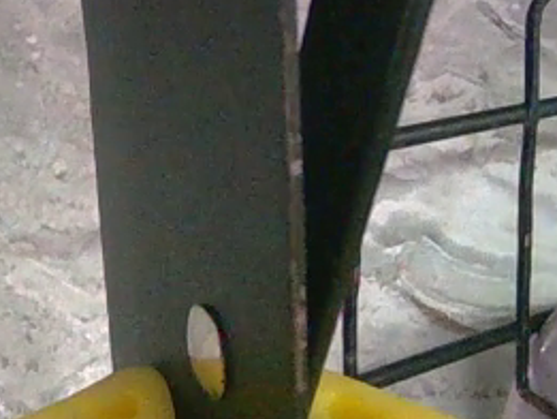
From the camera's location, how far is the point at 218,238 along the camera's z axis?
70 mm

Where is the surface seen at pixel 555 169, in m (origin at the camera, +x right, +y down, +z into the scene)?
(0.056, -0.008, 0.173)

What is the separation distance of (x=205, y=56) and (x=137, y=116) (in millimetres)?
20

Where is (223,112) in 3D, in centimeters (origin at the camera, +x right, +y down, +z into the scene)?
(-0.4, -0.8, 6.6)

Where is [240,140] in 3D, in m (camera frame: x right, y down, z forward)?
(-0.003, -0.005, 0.064)

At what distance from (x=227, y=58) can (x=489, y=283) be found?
4.69 inches

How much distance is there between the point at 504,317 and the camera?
176mm

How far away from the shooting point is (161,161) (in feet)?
0.26

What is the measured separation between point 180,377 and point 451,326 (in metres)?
0.10

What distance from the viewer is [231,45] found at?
2.49 inches

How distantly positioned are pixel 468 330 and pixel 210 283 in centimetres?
10.8

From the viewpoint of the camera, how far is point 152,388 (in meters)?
0.09

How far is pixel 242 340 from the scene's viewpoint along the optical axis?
7.0 centimetres

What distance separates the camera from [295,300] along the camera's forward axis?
0.06 metres

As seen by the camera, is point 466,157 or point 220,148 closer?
point 220,148

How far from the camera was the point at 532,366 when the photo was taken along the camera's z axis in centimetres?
18.2

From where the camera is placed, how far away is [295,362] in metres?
0.06

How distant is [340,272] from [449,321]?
10.5 centimetres

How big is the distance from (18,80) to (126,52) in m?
0.04
